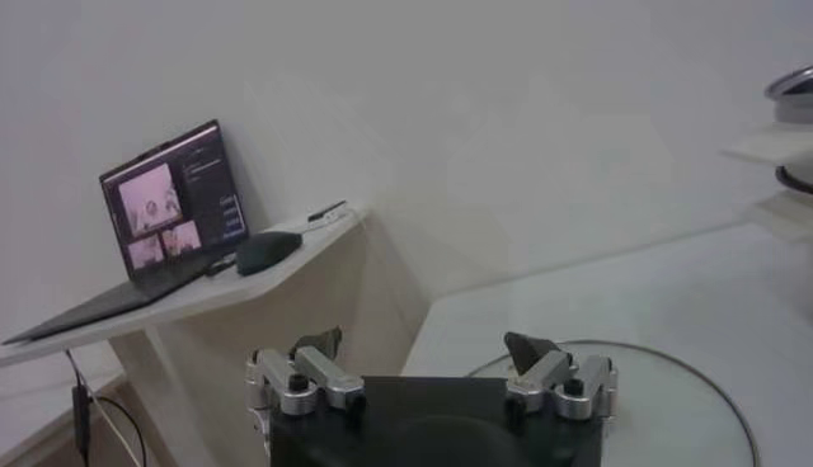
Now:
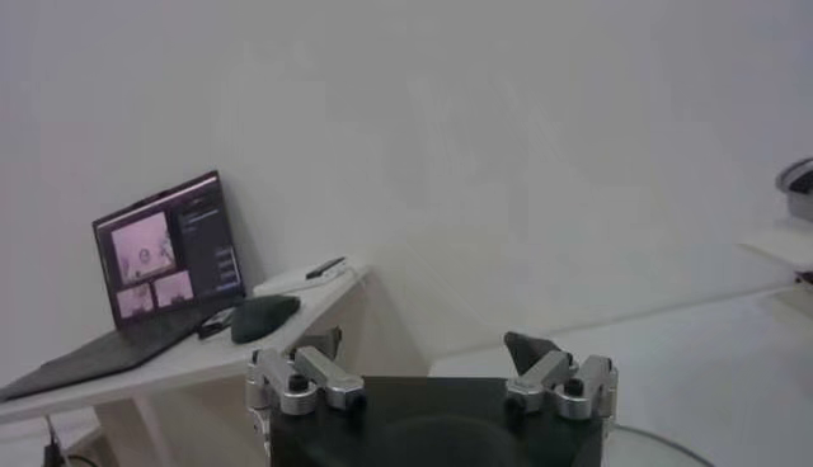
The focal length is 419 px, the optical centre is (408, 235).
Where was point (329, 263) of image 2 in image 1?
[330, 206]
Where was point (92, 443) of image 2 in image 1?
[118, 388]
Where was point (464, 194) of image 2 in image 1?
[461, 133]
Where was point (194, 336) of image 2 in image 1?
[203, 277]
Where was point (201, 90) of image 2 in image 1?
[195, 37]
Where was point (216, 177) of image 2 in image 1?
[216, 126]
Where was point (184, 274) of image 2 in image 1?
[191, 224]
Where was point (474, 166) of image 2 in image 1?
[471, 104]
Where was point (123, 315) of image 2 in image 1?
[136, 266]
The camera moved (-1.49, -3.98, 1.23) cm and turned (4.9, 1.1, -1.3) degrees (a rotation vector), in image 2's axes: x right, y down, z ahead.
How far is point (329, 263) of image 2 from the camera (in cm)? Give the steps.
Match in image 1: (330, 206)
Lens distortion: small
Corrected for the turn = (330, 206) rotated by (-4.9, -1.1, 1.3) degrees = (322, 240)
Parallax in y = 240 − 263 = -23 px
Pixels from centre = 240 − 235 = 5 px
Depth = (focal length × move down − pixels from centre × move ahead) / parallax = (419 × (-3.98) − 5 × 1.23) / (-23) = (-1667.62 − 6.15) / (-23) = -1673.77 / (-23) = 72.8 cm
